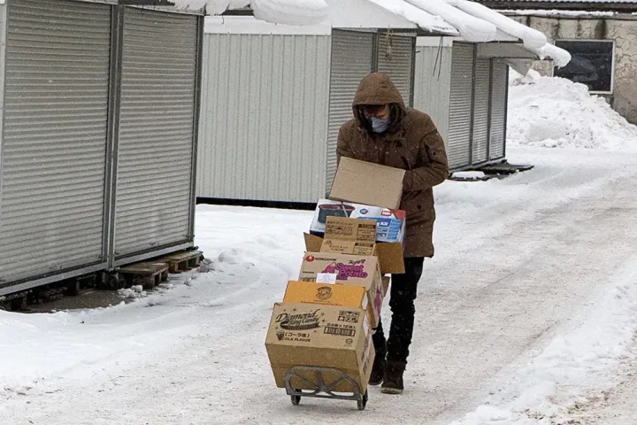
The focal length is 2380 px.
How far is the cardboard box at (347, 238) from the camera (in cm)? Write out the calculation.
Edges: (324, 234), (375, 238)
Physical size ≈ 30.0 cm
Size in the image = √((375 - 324)² + (238 - 234)²) = 51 px
Depth = focal length × physical size / size in the image = 2380 × 30.0 / 51 = 1400.0 cm
